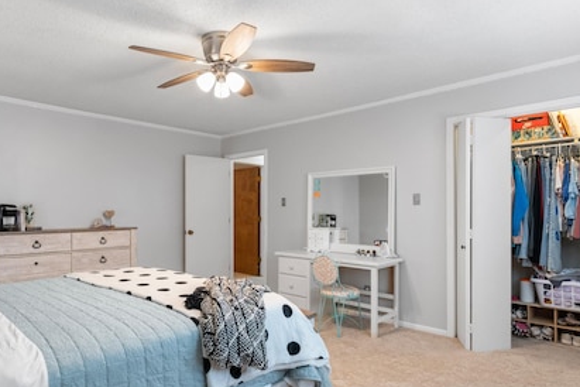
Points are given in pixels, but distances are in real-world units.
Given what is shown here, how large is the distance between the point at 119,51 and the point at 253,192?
3732 millimetres

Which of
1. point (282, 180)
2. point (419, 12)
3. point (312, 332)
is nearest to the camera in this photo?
point (312, 332)

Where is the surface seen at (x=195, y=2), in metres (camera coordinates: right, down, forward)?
(-0.53, -1.05, 2.18)

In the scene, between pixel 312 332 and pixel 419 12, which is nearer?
pixel 312 332

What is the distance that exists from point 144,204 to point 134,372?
12.8ft

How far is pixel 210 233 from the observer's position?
5.57 metres

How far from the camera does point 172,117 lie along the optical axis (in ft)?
15.8

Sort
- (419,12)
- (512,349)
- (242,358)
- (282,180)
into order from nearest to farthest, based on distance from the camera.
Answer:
(242,358) → (419,12) → (512,349) → (282,180)

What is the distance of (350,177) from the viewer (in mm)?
4652

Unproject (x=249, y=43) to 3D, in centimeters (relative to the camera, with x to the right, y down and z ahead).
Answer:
(-25, -86, 230)

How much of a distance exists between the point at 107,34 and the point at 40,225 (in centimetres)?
255

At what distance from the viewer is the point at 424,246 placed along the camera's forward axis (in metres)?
4.11

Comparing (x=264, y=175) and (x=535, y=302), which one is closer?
(x=535, y=302)

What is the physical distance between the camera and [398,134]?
14.0 ft

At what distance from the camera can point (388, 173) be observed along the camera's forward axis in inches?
171

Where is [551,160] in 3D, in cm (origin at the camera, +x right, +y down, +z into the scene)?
(237, -29, 403)

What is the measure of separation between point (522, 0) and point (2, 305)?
3.21 metres

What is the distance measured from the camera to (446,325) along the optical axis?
3.91 metres

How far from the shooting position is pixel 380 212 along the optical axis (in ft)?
14.4

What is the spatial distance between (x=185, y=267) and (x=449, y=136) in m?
3.57

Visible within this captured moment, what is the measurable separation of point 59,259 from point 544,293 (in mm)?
4671

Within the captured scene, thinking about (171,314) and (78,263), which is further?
(78,263)

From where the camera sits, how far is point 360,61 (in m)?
3.21
